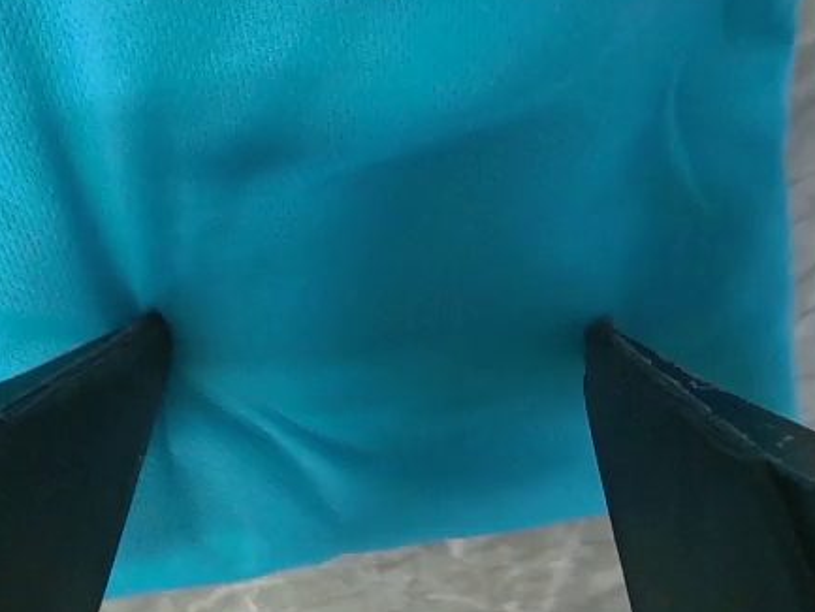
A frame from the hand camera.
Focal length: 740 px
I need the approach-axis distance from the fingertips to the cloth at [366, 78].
2.0 centimeters.

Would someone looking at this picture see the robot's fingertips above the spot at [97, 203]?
No.

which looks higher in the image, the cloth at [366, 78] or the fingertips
The cloth at [366, 78].

